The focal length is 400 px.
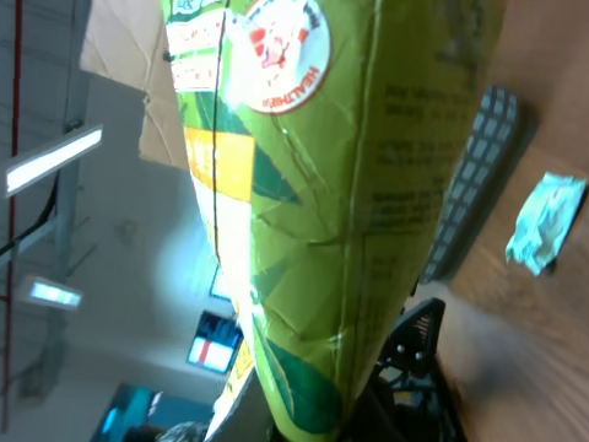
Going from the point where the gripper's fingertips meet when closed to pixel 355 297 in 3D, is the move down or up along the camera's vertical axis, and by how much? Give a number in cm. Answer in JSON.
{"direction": "up", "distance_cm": 2.3}

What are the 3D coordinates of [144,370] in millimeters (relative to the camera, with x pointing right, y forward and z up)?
(-1630, 4379, -1622)

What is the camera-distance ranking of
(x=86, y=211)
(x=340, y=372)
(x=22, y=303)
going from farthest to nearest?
(x=22, y=303) → (x=86, y=211) → (x=340, y=372)

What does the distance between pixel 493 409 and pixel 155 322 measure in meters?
4.155

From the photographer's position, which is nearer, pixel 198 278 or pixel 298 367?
pixel 298 367

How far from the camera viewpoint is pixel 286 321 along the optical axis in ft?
0.201

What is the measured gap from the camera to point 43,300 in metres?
3.996

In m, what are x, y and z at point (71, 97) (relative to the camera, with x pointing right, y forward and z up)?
(-1.798, 3.254, 0.999)

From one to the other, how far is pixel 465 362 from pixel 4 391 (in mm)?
5197

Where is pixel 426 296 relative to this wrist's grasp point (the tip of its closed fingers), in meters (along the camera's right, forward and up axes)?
(0.252, 0.664, -0.111)

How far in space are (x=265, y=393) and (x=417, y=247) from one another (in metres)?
0.035

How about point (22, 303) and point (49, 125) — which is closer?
point (49, 125)

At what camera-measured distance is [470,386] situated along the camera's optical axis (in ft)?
1.807

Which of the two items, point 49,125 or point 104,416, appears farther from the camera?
point 104,416

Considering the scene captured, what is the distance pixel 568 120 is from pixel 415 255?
58.6 centimetres

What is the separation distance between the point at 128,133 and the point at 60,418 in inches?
129.76

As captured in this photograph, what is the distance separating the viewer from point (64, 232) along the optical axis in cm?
388.1

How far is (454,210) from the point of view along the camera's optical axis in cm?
62.2

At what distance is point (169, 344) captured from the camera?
4.267 m

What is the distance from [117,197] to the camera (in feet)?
12.338

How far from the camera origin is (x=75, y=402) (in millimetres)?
4449

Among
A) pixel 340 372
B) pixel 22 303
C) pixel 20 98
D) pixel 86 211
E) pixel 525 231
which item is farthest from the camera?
pixel 22 303

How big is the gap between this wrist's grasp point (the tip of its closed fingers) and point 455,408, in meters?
0.573

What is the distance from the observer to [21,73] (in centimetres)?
318.1

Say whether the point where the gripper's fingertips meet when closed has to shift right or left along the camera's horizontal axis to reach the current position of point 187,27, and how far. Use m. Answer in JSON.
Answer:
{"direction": "left", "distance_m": 0.020}

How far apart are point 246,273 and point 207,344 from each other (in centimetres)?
444.1

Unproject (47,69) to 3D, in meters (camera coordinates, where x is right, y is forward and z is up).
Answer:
(-1.950, 3.179, 1.199)
